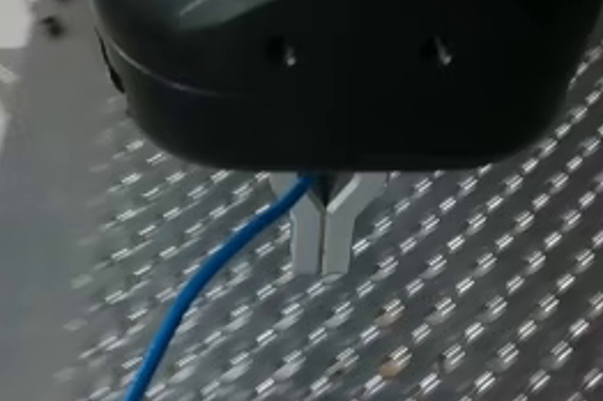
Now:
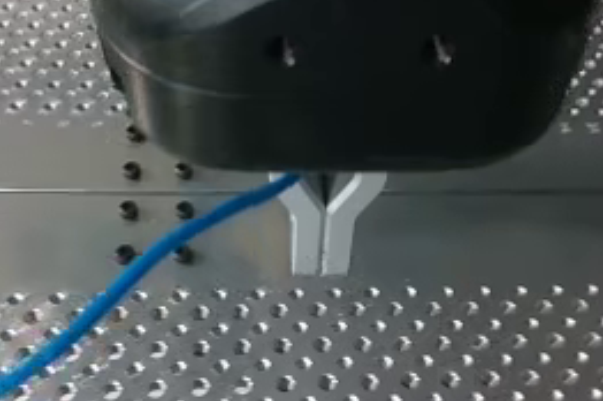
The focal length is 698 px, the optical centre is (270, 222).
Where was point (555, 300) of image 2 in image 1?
out of view
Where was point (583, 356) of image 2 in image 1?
out of view
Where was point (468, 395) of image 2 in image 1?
out of view
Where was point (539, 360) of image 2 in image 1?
out of view
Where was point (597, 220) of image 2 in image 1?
out of view
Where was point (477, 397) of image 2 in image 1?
out of view
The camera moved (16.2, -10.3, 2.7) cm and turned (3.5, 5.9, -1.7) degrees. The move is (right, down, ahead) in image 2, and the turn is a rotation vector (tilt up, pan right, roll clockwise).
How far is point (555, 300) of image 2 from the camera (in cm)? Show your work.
Match in image 1: out of view, so can't triangulate
Depth by eye ≈ 37.2 cm
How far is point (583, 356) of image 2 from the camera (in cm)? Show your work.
Match in image 1: out of view, so can't triangulate
Depth by eye ≈ 35.4 cm
